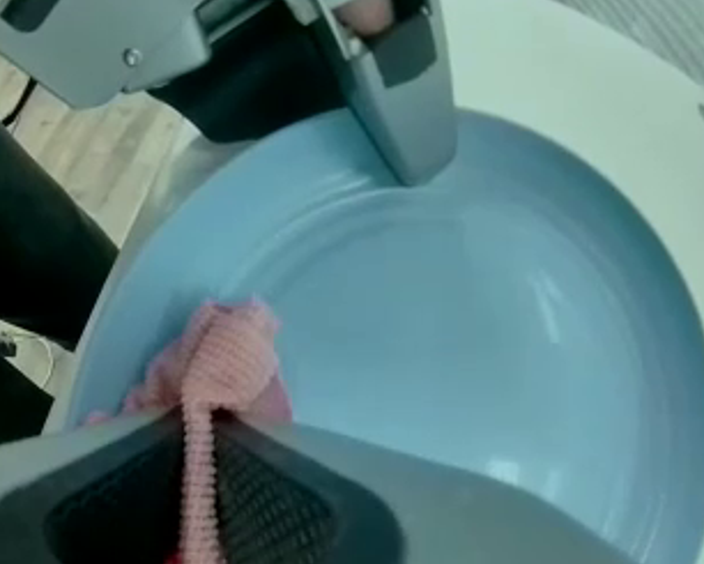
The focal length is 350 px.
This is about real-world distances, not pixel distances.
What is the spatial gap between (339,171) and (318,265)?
38 mm

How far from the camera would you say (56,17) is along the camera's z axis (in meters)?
0.04

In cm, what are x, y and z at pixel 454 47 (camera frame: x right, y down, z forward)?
(8.5, -16.0, 22.9)

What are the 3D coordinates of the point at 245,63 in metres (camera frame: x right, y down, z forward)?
(-0.036, -0.086, 0.116)

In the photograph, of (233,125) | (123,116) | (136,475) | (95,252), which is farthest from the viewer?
(123,116)

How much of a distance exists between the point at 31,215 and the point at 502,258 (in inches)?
13.62

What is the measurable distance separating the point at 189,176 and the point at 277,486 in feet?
0.42

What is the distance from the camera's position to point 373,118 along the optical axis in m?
0.11

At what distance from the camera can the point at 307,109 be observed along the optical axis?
13.8 cm

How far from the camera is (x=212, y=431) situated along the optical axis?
9.7cm

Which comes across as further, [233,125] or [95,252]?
[95,252]

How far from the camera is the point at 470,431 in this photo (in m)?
0.15

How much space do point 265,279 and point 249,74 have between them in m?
0.08

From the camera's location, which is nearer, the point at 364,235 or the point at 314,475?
the point at 314,475

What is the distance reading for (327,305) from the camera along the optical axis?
0.464 ft

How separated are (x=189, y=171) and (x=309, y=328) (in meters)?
0.09

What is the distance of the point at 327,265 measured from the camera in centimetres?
14.3

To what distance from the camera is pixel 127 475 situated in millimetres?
61

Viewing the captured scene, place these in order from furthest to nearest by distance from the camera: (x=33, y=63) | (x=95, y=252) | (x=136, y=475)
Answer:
1. (x=95, y=252)
2. (x=136, y=475)
3. (x=33, y=63)

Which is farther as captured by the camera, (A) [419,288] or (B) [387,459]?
(A) [419,288]

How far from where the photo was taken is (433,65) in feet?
0.33

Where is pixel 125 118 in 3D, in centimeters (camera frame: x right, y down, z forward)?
(-77.6, -59.4, 96.4)

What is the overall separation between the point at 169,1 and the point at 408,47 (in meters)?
0.07
